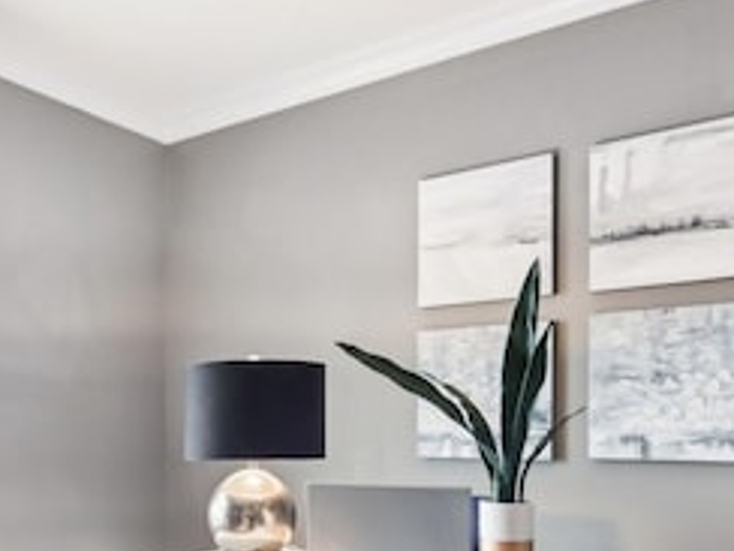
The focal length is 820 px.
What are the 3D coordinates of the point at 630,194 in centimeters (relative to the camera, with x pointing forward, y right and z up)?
(304, 80, 23)

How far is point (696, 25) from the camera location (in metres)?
3.09

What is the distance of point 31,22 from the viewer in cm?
304

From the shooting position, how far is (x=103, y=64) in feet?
11.3

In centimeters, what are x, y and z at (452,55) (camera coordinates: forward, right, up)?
(344, 27, 79)

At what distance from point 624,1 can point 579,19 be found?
0.46 ft

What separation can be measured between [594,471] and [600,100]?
1.25m

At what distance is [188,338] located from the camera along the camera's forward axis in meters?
3.86

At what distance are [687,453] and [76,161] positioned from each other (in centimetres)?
260

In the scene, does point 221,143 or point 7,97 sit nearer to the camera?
point 7,97

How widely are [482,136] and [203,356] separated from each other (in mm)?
1508

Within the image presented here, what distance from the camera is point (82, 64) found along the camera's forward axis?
11.2 ft

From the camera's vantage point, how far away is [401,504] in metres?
1.78

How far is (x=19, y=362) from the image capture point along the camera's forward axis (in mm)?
3121

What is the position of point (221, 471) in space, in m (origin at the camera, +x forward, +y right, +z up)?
(3.66, -0.67, -0.90)

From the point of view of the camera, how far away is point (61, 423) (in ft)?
10.8

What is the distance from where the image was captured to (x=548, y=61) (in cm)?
328

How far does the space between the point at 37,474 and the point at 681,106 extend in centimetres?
264

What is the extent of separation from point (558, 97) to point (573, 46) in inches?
6.8

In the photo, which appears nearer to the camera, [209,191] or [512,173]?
[512,173]

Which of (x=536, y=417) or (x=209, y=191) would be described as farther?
(x=209, y=191)
